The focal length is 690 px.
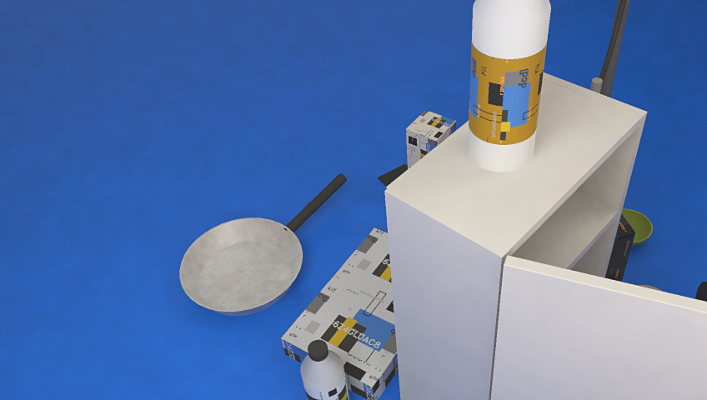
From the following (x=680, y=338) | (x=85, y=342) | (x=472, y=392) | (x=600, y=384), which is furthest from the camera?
(x=85, y=342)

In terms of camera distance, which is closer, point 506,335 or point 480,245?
point 480,245

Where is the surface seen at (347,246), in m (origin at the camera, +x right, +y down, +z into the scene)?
(-0.013, 0.094, 1.406)

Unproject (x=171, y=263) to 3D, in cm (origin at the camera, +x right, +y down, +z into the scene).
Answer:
(-37.2, 13.0, 141.3)

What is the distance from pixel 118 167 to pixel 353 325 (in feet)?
2.561

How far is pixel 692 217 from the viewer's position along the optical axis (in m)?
1.380

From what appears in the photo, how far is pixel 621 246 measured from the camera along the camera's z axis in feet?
3.717

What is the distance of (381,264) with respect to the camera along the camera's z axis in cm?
129.4

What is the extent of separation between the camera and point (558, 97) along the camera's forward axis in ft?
2.887

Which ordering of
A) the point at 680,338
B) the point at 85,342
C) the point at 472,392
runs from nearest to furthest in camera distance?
1. the point at 680,338
2. the point at 472,392
3. the point at 85,342

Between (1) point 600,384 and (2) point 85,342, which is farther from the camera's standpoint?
(2) point 85,342

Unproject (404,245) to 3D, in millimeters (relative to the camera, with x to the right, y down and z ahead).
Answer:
(61, 54, 818)

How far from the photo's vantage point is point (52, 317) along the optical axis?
1.337m

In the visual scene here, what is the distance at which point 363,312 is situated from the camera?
1.218 meters

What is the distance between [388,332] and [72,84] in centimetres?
126.5

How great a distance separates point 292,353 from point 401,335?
0.313m

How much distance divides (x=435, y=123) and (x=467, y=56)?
616mm

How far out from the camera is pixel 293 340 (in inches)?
46.75

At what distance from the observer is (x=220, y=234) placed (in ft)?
4.657

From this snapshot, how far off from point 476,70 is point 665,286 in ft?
2.499

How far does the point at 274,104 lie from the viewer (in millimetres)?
1786

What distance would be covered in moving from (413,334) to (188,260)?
1.963 feet
